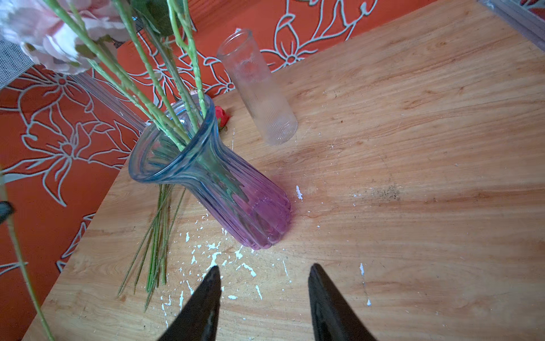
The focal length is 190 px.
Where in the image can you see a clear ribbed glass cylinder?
[260,88]

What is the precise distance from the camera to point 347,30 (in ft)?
1.711

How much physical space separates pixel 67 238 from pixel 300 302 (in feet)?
2.610

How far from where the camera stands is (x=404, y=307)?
0.680 ft

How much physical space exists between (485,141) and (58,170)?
105.6cm

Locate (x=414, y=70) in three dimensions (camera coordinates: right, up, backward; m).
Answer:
(0.285, 0.168, -0.364)

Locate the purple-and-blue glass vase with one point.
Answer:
(223, 188)

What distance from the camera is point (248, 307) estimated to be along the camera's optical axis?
0.278 metres

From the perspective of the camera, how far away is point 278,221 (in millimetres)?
282

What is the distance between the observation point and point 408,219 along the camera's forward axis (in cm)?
24.7

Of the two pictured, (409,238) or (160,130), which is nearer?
(160,130)

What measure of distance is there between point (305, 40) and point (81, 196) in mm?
896

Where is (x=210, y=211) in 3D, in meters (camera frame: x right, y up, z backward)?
(-0.068, -0.053, -0.233)

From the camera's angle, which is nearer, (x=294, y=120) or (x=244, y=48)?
(x=244, y=48)

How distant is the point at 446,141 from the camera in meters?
0.275

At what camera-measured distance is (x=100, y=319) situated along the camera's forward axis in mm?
395

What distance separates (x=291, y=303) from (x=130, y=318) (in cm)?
32.6

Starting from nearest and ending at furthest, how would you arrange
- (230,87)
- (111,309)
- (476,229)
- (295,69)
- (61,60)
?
(61,60), (476,229), (111,309), (295,69), (230,87)

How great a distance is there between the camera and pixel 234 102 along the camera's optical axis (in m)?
0.623
